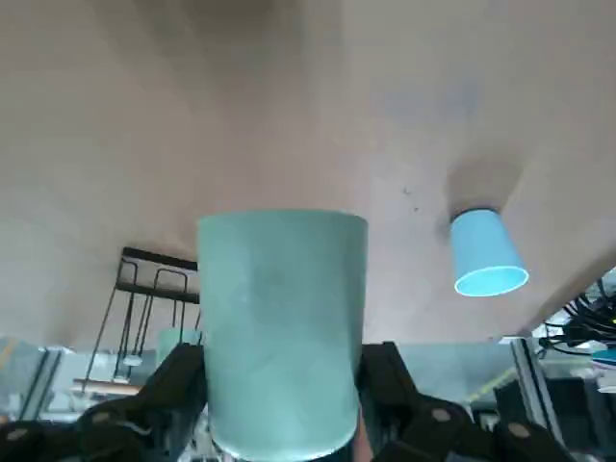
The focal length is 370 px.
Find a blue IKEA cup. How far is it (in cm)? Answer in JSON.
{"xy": [488, 267], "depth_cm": 38.7}
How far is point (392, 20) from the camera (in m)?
0.251
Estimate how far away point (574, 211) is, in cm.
43.5
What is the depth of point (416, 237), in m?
0.489
